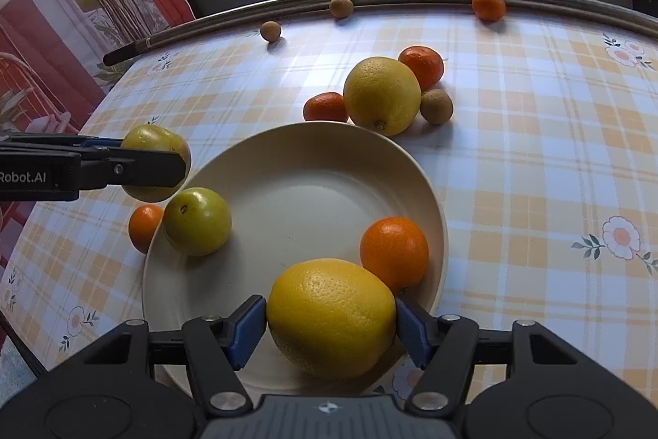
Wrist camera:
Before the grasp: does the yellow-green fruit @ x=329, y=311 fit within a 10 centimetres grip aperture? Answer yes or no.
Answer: yes
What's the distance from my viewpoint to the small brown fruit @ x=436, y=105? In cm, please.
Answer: 22.3 centimetres
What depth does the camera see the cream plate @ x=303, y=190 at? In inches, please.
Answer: 9.4 inches
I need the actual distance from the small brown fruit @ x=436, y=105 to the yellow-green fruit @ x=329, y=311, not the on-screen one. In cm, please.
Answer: 17.2 centimetres
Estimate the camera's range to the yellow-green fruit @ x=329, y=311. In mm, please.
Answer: 114 millimetres
